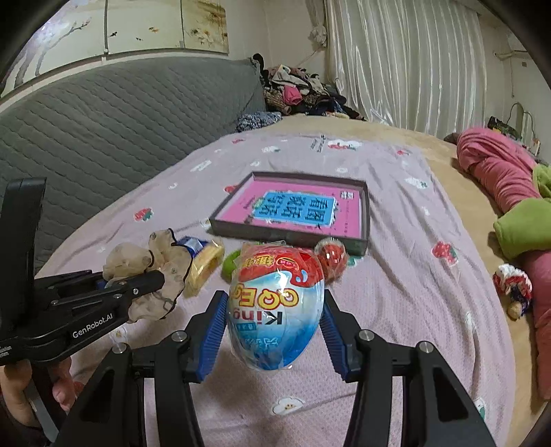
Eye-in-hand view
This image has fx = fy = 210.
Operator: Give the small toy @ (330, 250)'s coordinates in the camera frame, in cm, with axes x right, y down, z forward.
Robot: (7.8, 1.4, 28.4)
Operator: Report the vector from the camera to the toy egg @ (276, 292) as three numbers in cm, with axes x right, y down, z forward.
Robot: (0.1, 2.4, 9.4)
